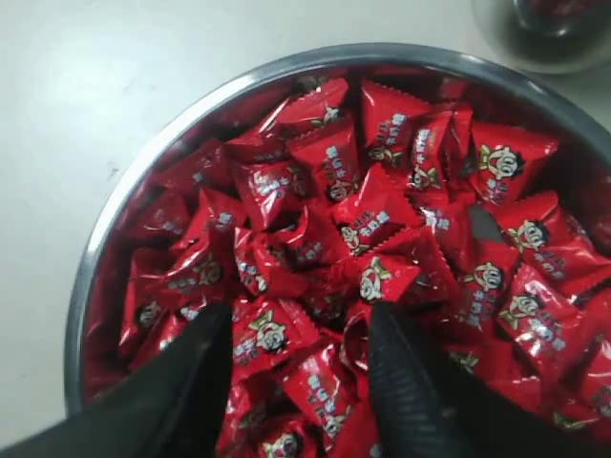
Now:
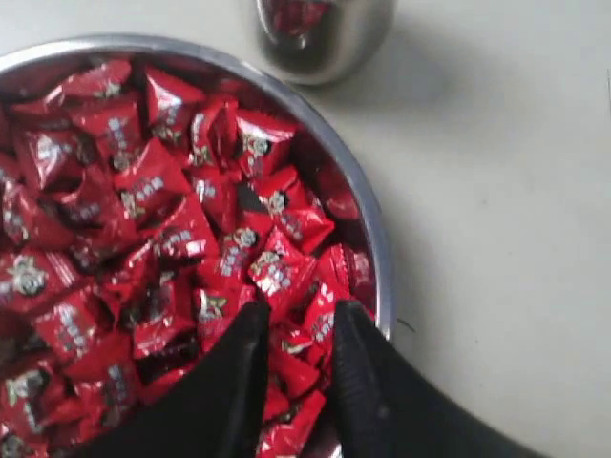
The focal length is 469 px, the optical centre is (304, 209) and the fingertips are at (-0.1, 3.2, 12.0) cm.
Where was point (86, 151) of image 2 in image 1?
[301, 181]
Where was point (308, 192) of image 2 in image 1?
[568, 217]
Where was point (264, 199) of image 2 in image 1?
[511, 230]
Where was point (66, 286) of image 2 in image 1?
[306, 341]
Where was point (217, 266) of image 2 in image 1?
[460, 315]
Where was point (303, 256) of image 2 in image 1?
[570, 303]
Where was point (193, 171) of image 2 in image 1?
[417, 196]
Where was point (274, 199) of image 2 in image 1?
[526, 231]
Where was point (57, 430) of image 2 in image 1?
out of view
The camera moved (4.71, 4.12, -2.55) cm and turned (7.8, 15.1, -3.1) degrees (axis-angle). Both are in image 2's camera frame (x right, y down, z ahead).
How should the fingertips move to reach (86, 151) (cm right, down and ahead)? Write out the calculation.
Match in image 1: (301, 181)
Lens distortion: small
Corrected for the turn = (301, 181) rotated by (-7.8, -15.1, 3.1) degrees = (174, 242)
Parallax in y = 242 - 151 = 91 px
Pixels from centre = 242 - 209 = 33 px
Depth = (focal length * move down - pixels from centre * move ahead) / parallax = (469 * 4.12 - 33 * (-2.55)) / 91 = (1932.28 - (-84.15)) / 91 = 2016.43 / 91 = 22.2 cm
Right of the camera = (x - centre x) * depth / focal length = (86 - 304) * 22.2 / 469 = -10.3 cm
Down from the camera = (y - centre y) * depth / focal length = (151 - 209) * 22.2 / 469 = -2.7 cm
From the fingertips = (right, down, depth) - fingertips = (-10.3, -2.7, 22.2) - (-0.1, 3.2, 12.0) = (-10.2, -5.9, 10.2) cm
Would closing now pinch that exact spot? no
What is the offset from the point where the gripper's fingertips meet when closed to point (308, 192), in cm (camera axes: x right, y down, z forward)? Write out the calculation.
Match in image 1: (568, 217)
Lens distortion: small
Corrected for the turn = (568, 217) rotated by (-7.8, -15.1, 3.1) degrees = (423, 288)
Parallax in x = 423 - 308 = 115 px
Pixels from centre = 423 - 304 = 119 px
Depth = (focal length * move right - pixels from centre * move ahead) / parallax = (469 * 4.71 - 119 * (-2.55)) / 115 = (2208.99 - (-303.45)) / 115 = 2512.44 / 115 = 21.8 cm
Right of the camera = (x - centre x) * depth / focal length = (308 - 304) * 21.8 / 469 = 0.2 cm
Down from the camera = (y - centre y) * depth / focal length = (192 - 209) * 21.8 / 469 = -0.8 cm
From the fingertips = (right, down, depth) - fingertips = (0.2, -0.8, 21.8) - (-0.1, 3.2, 12.0) = (0.3, -4.0, 9.8) cm
Would closing now pinch that exact spot? no
